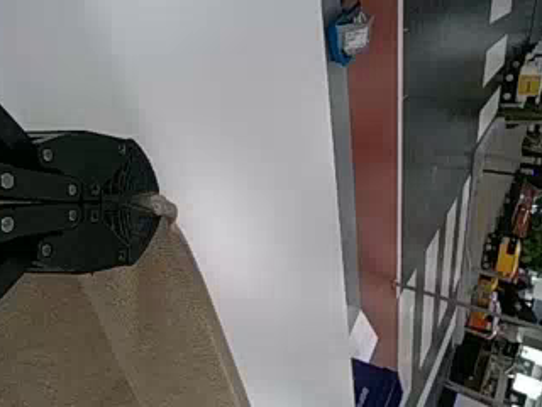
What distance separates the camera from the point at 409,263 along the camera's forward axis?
3994 millimetres

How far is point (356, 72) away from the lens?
2.328 meters

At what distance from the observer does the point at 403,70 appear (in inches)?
116.62

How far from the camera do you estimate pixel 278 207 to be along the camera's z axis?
0.495 m

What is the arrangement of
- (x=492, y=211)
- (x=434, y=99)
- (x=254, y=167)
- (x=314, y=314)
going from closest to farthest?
(x=254, y=167), (x=314, y=314), (x=434, y=99), (x=492, y=211)

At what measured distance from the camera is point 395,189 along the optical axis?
3.283 m

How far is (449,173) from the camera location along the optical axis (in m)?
4.814

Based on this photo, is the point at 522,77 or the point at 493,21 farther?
the point at 522,77

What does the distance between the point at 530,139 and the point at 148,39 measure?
36.716 feet

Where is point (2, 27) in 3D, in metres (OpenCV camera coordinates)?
(-0.170, -0.111, 0.234)

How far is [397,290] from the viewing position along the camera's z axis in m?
3.821

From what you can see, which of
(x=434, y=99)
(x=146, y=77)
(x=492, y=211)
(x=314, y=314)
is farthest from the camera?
(x=492, y=211)

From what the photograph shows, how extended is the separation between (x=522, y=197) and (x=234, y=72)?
11632 mm

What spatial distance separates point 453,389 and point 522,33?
8.137m

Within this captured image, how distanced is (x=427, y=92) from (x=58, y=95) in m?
3.815

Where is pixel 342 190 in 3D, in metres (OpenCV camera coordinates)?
(0.485, -0.085, 2.454)

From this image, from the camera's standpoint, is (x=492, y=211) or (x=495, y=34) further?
(x=492, y=211)

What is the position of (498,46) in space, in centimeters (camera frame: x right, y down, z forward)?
(394.3, -271.3, 616.5)

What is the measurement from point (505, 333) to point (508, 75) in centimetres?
601.5

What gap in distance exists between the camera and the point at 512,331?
8969mm

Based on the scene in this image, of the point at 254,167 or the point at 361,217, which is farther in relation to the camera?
the point at 361,217

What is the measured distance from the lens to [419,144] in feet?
11.774

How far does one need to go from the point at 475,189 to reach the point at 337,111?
5307mm
